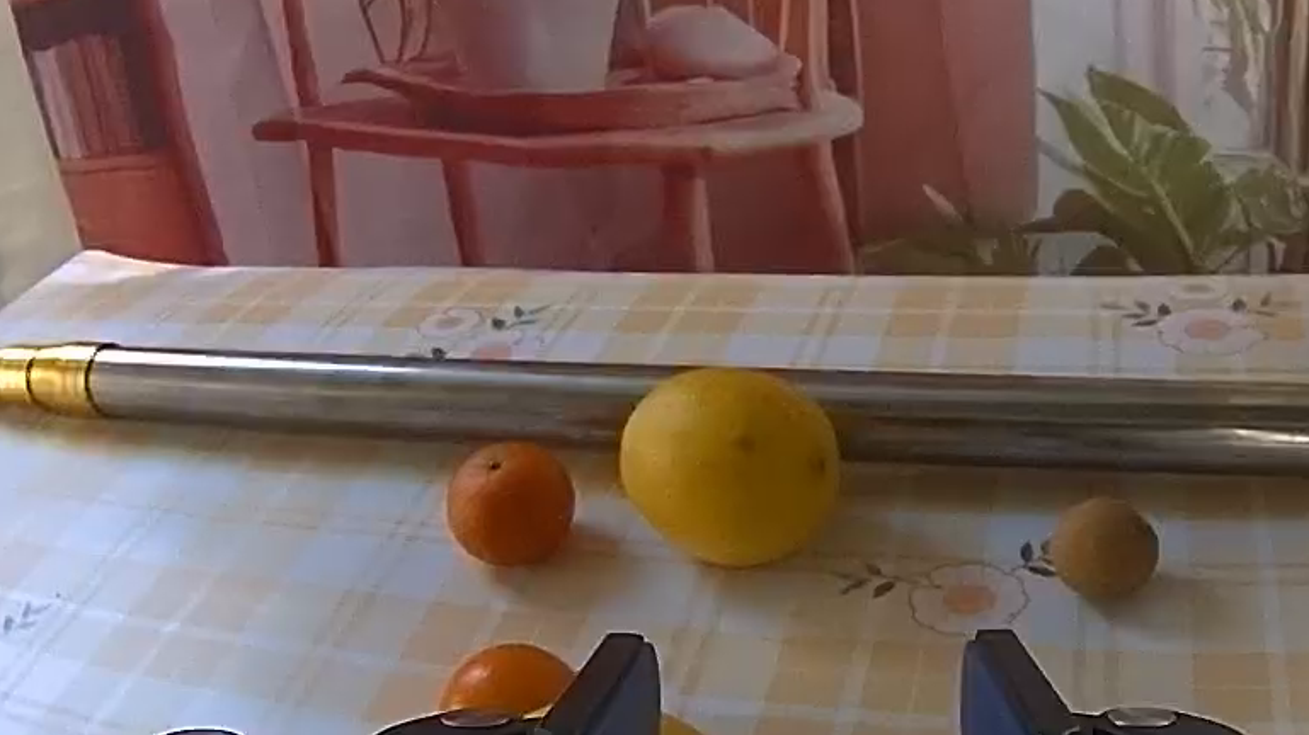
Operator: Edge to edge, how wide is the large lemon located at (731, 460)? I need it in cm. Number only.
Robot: 6.0
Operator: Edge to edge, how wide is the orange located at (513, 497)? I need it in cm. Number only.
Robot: 3.8
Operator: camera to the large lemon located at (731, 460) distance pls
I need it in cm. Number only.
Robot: 33.2
